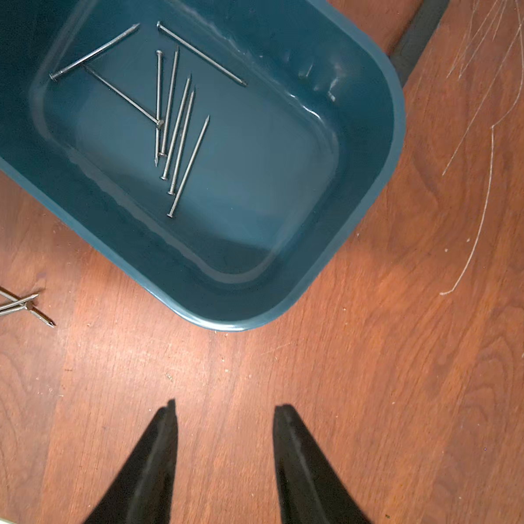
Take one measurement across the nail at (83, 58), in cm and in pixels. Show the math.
Actual size ≈ 7.8 cm
Edges: (50, 78), (138, 27)
Size in the image = √((138 − 50)² + (78 − 27)²) = 102 px
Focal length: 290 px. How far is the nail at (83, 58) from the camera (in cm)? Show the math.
Depth = focal length × actual size / size in the image = 290 × 7.8 / 102 = 22.2 cm
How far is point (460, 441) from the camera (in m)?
0.248
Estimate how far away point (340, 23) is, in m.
0.152
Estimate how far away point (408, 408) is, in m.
0.246
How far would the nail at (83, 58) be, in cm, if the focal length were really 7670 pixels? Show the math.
Depth = focal length × actual size / size in the image = 7670 × 7.8 / 102 = 586.5 cm
